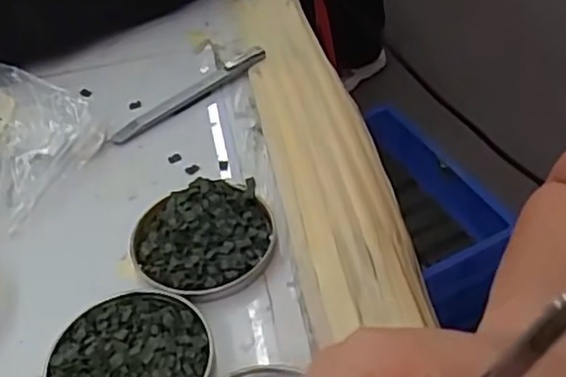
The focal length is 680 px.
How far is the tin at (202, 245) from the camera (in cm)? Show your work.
Edges: (131, 237), (274, 237)
Actual size ~ 8.0 cm
Size in pixels = 274 - 131 = 143 px
Depth = focal length * actual size / size in pixels = 680 * 8.0 / 143 = 38.0 cm
